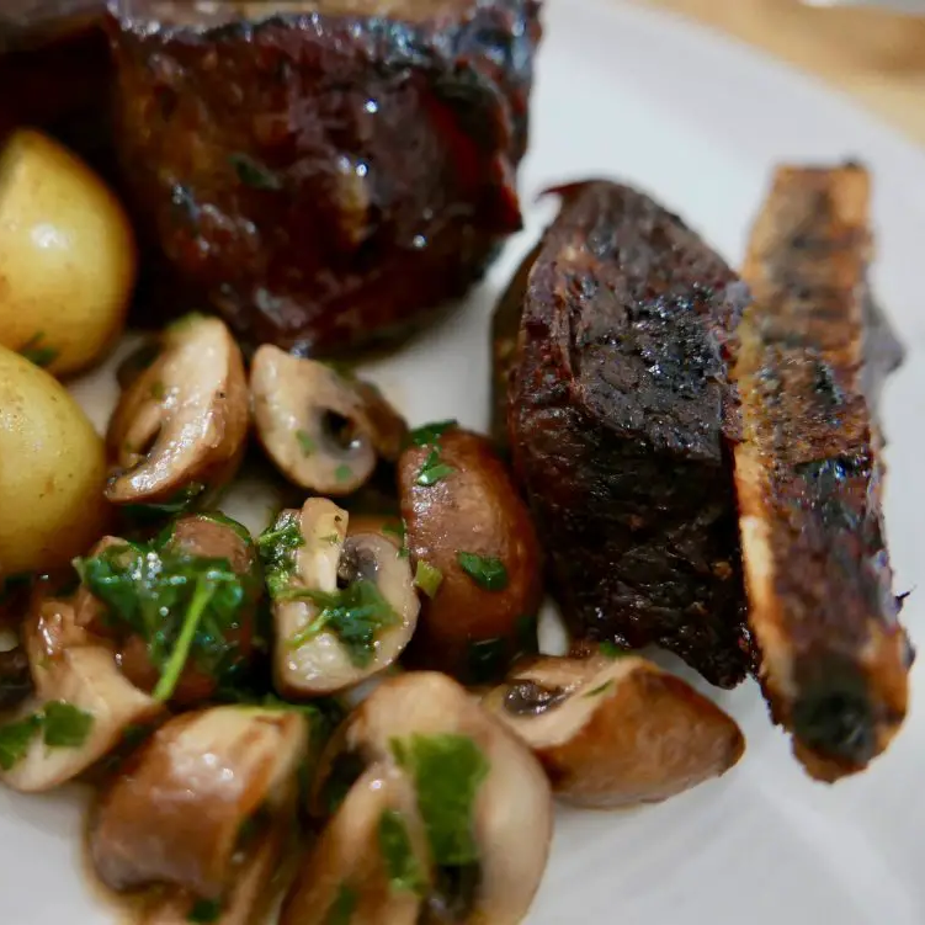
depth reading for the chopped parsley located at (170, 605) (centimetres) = 17.0
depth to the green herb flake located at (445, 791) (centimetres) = 15.6
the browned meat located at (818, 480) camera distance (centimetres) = 17.4
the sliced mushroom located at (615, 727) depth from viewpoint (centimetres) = 16.7
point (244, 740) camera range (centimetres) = 16.0
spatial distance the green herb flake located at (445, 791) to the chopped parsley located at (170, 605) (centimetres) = 3.7
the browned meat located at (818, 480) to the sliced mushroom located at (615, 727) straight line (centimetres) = 3.7
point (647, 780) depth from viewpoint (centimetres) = 17.0
